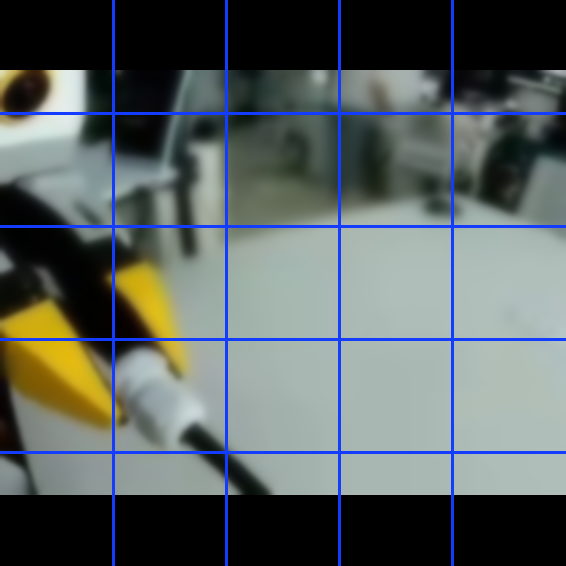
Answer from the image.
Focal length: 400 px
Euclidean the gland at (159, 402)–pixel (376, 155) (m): 3.87
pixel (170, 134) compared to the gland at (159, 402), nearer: gland at (159, 402)
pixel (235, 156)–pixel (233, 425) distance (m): 4.95
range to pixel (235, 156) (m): 4.92
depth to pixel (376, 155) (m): 3.63
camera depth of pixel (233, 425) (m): 0.33
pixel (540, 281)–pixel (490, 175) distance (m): 2.03
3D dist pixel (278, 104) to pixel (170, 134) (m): 4.55
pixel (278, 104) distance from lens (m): 4.63
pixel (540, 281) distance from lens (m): 0.62
